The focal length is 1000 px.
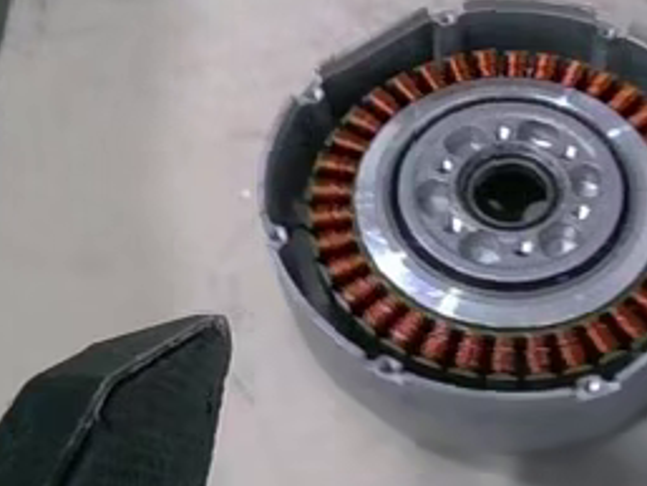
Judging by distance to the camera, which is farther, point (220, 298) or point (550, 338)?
point (220, 298)

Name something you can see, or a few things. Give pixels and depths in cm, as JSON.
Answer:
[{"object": "round grey copper-ringed motor housing", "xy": [502, 217], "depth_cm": 19.0}]

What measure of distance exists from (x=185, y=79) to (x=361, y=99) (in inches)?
2.08

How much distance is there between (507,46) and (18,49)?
0.119 meters

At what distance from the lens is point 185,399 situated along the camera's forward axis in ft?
0.305

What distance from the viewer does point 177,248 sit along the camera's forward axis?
0.219 metres

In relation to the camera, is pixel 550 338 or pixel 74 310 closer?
pixel 550 338

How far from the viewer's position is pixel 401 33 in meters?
0.209

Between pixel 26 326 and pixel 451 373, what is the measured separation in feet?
0.295

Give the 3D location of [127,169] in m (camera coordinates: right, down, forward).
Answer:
(-0.042, -0.016, 0.232)

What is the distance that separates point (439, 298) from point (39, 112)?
11.4 centimetres

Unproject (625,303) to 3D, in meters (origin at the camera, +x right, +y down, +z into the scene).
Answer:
(0.055, 0.011, 0.177)

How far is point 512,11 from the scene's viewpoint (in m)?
0.209

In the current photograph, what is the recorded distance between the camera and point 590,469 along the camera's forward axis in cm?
18.1

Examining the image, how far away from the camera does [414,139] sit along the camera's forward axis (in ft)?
0.659

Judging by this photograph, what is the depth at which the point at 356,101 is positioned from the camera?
21.2 cm

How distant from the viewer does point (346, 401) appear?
0.642 feet
